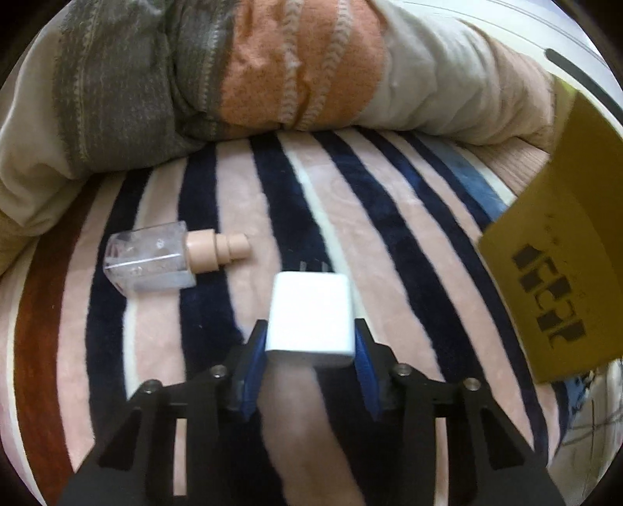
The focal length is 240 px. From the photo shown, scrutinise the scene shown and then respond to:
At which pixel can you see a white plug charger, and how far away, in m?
[310,317], 0.106 m

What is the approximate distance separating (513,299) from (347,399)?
16.3 centimetres

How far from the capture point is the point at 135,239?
11.1 cm

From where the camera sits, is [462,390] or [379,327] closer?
[462,390]

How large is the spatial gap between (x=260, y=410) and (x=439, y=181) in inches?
10.63

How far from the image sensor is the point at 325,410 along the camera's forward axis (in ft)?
0.34

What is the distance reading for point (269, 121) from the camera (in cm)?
19.8

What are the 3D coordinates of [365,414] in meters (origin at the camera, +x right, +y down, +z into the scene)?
(0.028, 0.079, 0.104)

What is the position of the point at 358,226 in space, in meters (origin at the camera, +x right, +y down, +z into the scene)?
(0.034, -0.027, 0.172)

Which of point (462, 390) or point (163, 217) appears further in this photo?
point (163, 217)

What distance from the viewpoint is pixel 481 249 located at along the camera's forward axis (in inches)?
6.99

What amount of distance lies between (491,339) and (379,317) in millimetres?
98

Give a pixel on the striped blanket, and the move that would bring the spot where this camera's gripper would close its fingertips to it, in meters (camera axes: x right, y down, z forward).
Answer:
(389,249), offset (0.056, -0.044, 0.033)

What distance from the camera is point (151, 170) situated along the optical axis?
182 millimetres

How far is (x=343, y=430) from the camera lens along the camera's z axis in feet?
0.32

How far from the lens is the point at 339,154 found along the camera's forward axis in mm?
226

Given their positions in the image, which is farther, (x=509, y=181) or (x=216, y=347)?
(x=509, y=181)

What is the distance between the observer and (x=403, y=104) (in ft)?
0.64

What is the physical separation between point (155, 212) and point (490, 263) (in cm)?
28.5
